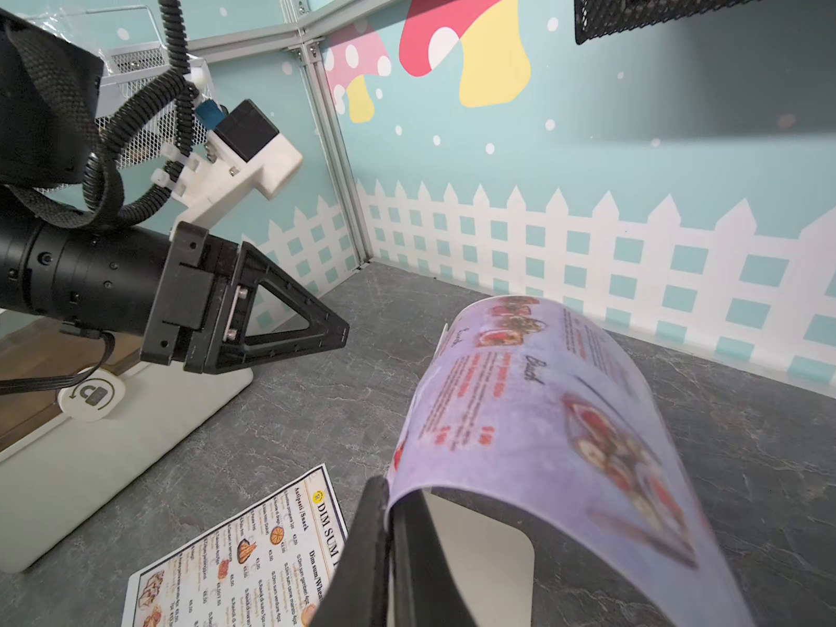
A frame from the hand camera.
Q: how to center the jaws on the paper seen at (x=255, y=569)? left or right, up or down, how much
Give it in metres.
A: left 0.130 m, down 0.268 m
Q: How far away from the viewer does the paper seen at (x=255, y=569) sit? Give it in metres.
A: 0.330 m
